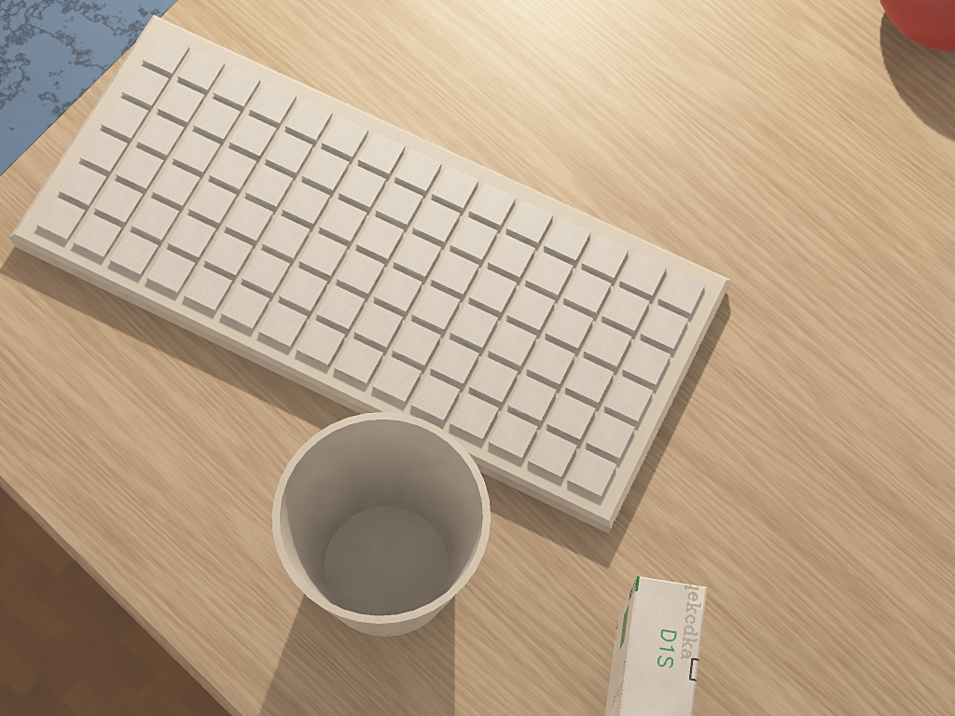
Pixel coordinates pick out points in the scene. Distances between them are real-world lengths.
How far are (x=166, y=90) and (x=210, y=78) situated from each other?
0.070ft

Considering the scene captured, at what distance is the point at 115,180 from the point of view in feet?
2.75

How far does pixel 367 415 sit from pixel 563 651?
0.14 m

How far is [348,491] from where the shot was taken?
77.6 cm

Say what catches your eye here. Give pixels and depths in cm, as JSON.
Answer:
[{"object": "keyboard", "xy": [376, 268], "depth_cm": 82.5}]

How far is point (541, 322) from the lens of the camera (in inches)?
32.18

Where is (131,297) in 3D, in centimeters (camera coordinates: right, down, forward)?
(-15.5, -2.7, 82.4)

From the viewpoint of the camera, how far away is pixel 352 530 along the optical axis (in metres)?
0.80

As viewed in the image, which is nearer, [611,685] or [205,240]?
[611,685]

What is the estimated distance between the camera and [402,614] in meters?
0.70

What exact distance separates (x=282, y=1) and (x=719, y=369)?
0.28 m

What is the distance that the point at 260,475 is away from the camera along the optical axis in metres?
0.81

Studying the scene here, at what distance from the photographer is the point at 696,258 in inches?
33.41

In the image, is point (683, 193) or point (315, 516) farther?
point (683, 193)

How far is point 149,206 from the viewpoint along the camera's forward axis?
832 mm

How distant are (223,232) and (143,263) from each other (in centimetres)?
3.8

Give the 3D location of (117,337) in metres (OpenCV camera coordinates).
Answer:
(-0.162, -0.009, 0.828)
